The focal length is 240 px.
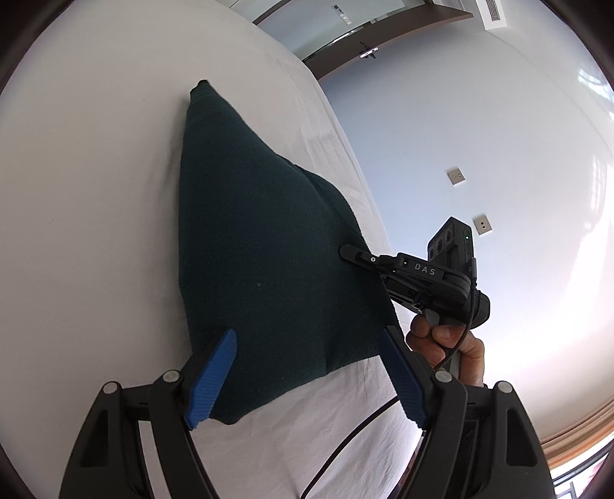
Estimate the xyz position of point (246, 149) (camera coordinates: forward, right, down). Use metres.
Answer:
(0.179, -0.051, -0.099)

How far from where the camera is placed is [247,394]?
13.8 cm

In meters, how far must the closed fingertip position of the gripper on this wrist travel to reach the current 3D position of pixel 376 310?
0.12

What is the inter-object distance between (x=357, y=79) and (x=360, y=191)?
175.7 cm

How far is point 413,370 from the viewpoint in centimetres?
7.7

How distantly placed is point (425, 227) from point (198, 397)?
145.4 centimetres

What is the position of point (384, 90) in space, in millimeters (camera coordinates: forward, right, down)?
(1410, 615, -1388)

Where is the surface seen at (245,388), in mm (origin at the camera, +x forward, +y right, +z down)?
(137, -40, 80)

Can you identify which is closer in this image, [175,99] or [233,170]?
[233,170]

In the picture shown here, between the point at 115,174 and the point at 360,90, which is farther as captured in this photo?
the point at 360,90

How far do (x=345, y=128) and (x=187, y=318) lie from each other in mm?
1884

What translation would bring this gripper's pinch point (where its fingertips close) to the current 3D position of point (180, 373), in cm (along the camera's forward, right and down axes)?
(-5.8, -4.7, 0.5)

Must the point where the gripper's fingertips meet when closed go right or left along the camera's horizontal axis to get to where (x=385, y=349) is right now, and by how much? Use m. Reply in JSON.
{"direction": "right", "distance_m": 0.038}

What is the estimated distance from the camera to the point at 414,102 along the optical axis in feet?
4.20

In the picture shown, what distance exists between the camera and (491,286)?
102.8 centimetres

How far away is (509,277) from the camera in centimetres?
95.7

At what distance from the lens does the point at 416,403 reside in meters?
0.07

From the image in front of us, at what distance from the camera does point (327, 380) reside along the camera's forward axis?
0.23 m

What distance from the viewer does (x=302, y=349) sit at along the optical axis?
17.3 centimetres

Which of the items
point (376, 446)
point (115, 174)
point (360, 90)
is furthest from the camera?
point (360, 90)

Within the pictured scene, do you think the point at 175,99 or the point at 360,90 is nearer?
the point at 175,99

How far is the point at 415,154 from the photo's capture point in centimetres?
130.3

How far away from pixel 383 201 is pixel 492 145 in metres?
0.86

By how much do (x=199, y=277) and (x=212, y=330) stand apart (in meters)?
0.03

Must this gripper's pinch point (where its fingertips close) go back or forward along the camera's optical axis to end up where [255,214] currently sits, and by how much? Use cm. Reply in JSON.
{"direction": "forward", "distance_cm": 3.3}

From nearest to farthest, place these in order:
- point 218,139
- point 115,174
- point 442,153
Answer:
1. point 115,174
2. point 218,139
3. point 442,153

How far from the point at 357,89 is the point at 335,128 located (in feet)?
4.62
